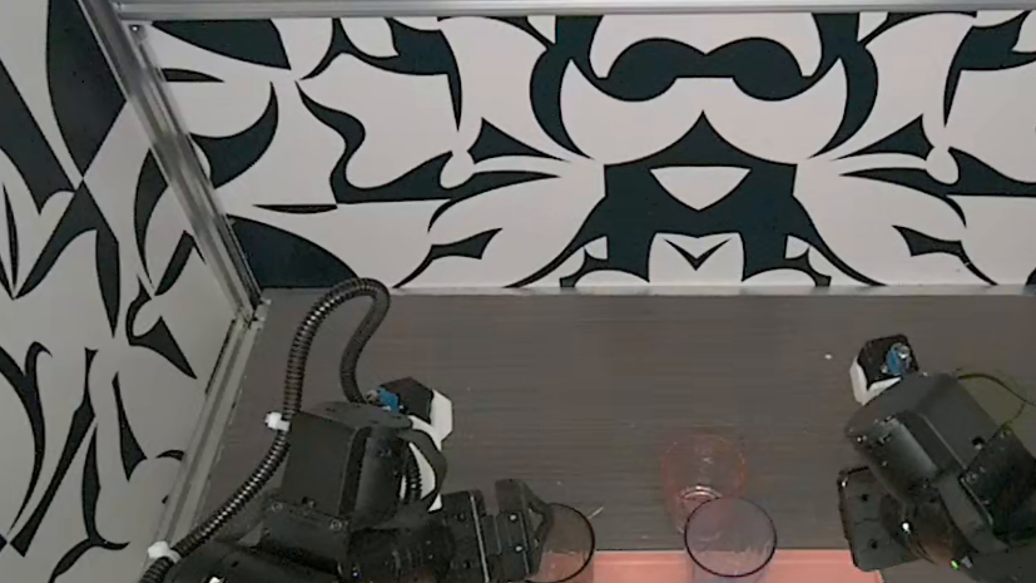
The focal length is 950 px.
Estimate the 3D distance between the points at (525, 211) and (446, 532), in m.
0.646
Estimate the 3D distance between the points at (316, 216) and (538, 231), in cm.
27.7
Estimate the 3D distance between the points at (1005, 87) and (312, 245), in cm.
86.4
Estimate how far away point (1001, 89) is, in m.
1.075
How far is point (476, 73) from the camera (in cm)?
104.5
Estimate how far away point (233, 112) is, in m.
1.072
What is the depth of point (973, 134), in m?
1.125
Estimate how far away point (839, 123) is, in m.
1.107
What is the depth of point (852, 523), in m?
0.623
